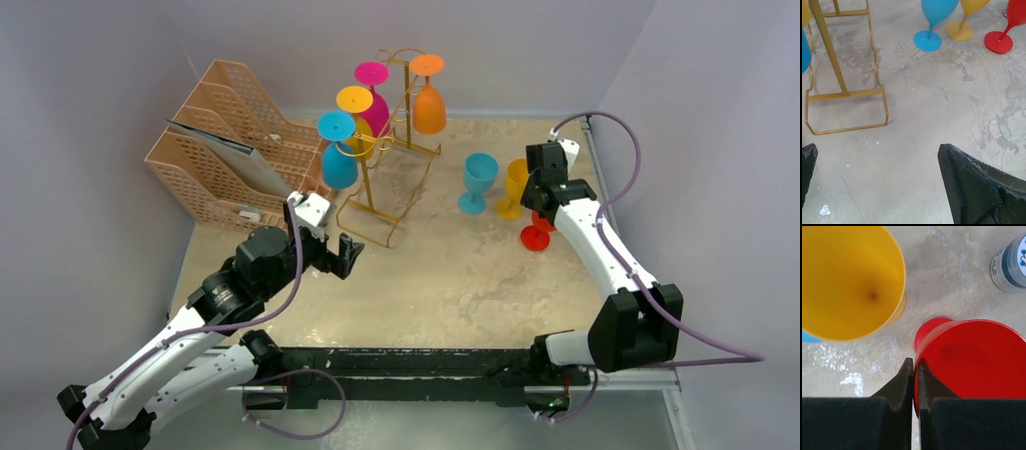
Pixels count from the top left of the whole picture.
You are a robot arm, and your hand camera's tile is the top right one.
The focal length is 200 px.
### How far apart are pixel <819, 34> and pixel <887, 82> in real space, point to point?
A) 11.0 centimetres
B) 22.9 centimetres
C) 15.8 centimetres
B)

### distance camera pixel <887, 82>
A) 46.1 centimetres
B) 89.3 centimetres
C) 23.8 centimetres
A)

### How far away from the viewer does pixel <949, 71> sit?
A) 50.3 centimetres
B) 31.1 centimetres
A)

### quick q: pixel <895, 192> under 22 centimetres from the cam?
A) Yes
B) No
B)

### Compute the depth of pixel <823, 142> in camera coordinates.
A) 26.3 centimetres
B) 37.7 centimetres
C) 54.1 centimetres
B)

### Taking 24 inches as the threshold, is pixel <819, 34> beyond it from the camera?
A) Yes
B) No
B)

